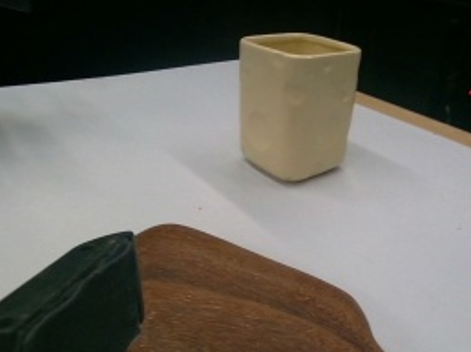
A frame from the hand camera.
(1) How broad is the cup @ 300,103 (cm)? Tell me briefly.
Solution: The estimated width of the cup @ 300,103 is 9.8 centimeters.
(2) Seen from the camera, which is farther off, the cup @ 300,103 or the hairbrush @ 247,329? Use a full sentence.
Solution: Between the hairbrush @ 247,329 and the cup @ 300,103, the one that lies farther from the camera is the cup.
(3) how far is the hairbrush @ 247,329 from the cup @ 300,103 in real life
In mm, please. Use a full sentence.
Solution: The direct distance between the cup @ 300,103 and the hairbrush @ 247,329 works out to 199 millimeters.
